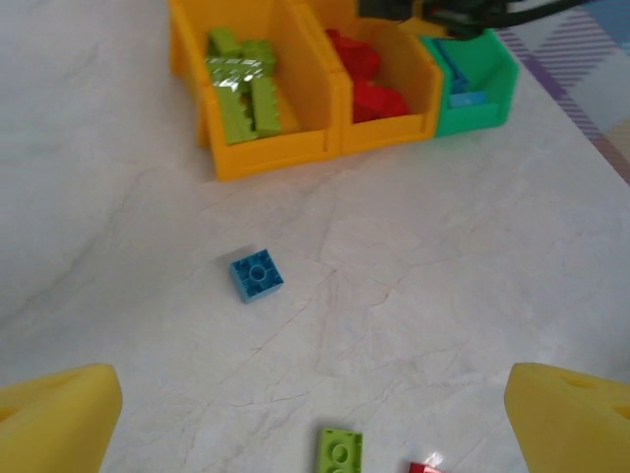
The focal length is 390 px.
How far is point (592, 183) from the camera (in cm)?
52.3
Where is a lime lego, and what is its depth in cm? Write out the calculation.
Pixel: (340, 454)
Opposite edges: (317, 450), (362, 452)
Span in pixels = √((362 − 317)² + (452 − 450)²) = 45 px
Real span ≈ 3.4 cm
Distance = focal length × real span / span in pixels = 390 × 3.4 / 45 = 29.5 cm
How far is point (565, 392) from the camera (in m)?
0.073
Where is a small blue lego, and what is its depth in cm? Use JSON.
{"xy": [257, 275], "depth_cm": 31.0}
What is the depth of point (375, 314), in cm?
34.3
